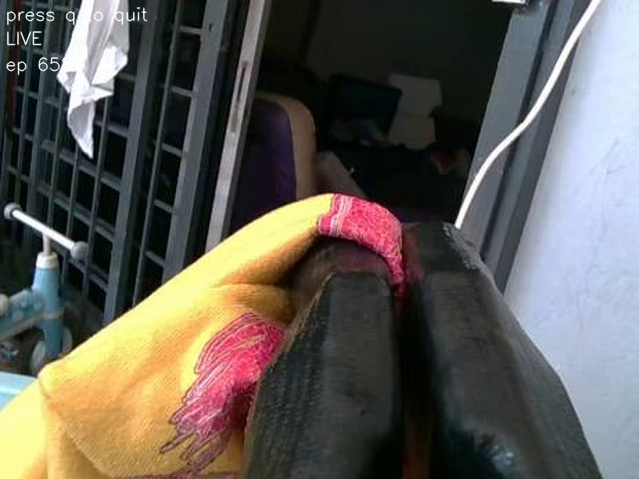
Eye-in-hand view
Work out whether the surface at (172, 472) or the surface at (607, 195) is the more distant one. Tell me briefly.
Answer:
the surface at (607, 195)
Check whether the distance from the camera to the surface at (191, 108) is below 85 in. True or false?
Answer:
True
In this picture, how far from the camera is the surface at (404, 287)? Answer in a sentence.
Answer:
That's 3.2 in.
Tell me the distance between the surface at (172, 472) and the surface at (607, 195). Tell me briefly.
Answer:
Around 30.0 in.
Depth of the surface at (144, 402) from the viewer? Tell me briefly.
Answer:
Looks like 3.1 in.
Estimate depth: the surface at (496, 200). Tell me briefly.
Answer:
Estimated at 30.0 in.
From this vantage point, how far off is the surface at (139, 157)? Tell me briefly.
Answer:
Somewhere near 54.3 in.
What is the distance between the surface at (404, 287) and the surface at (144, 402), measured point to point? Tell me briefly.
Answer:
Around 1.5 in, point to point.
